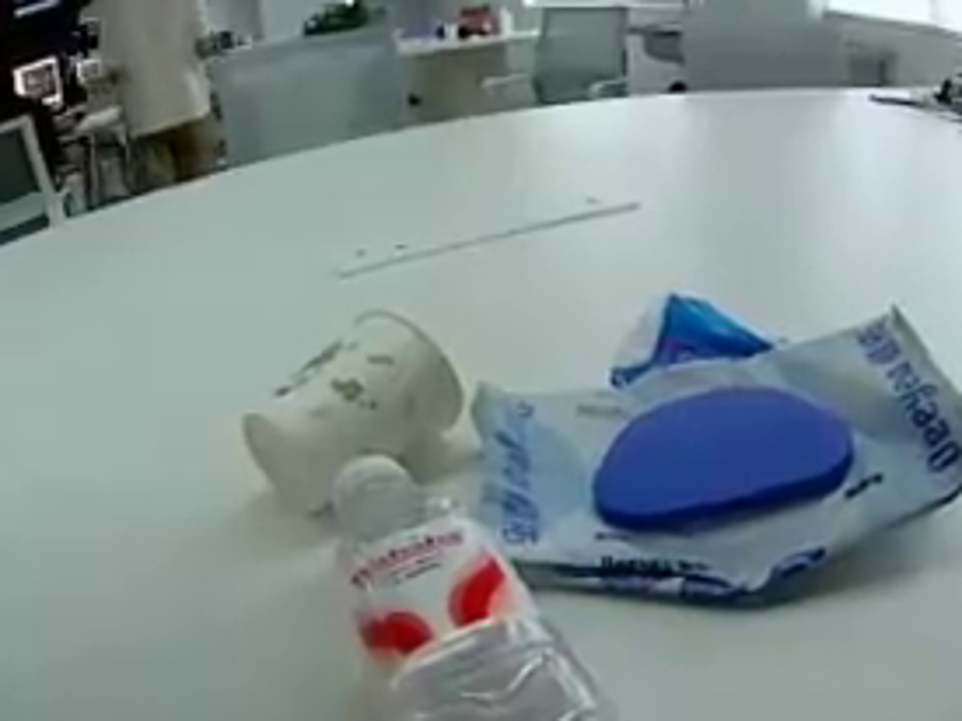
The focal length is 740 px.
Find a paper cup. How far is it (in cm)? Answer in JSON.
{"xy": [344, 404], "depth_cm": 30.4}
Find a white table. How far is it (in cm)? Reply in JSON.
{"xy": [71, 540], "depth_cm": 32.0}
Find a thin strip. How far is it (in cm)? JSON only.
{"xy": [481, 239], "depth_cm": 61.2}
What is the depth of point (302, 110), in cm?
160.6
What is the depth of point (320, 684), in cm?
24.8
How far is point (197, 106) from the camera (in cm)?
232.4
